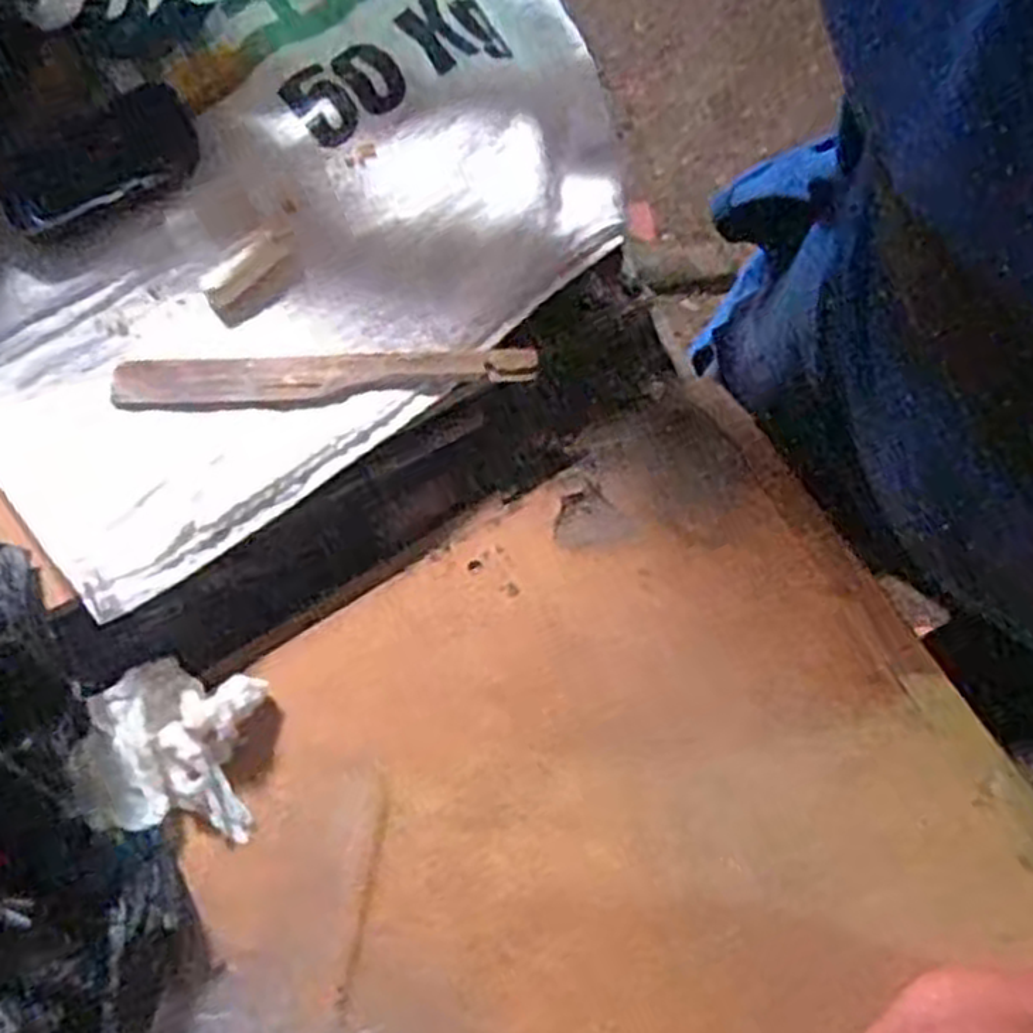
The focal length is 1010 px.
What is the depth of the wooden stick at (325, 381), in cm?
53.2
